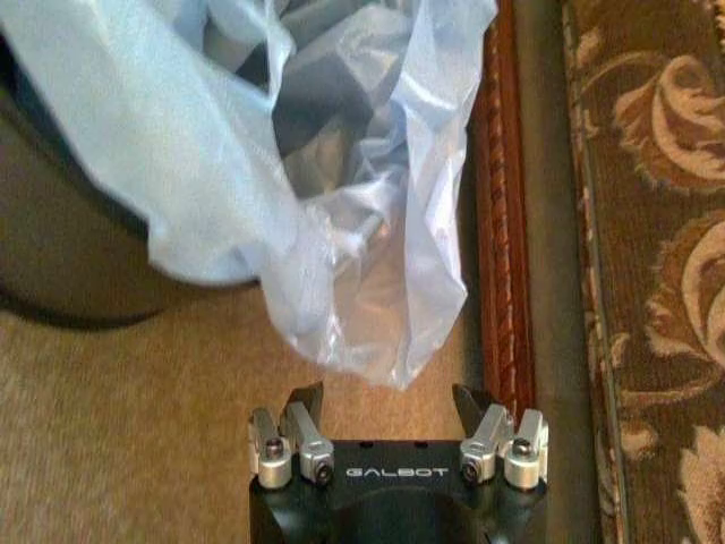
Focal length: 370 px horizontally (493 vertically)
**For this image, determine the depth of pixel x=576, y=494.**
20.9 inches

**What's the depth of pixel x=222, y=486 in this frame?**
14.7 inches

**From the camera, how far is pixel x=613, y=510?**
17.3 inches

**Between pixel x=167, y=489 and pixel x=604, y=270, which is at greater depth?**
pixel x=604, y=270

